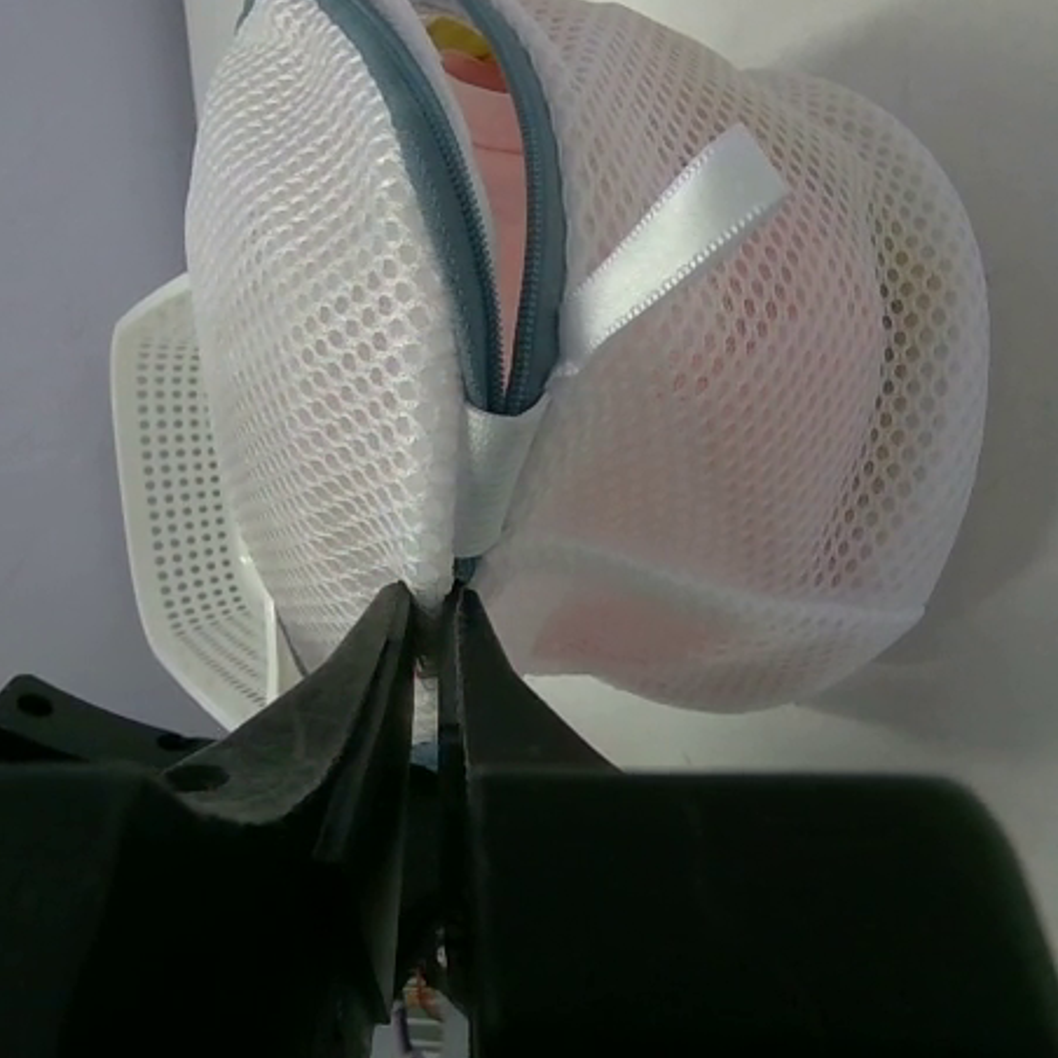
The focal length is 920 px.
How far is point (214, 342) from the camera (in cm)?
18.4
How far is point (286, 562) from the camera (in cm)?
17.6
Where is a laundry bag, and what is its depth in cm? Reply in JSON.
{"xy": [588, 317], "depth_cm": 12.8}
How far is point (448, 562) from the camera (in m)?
0.139
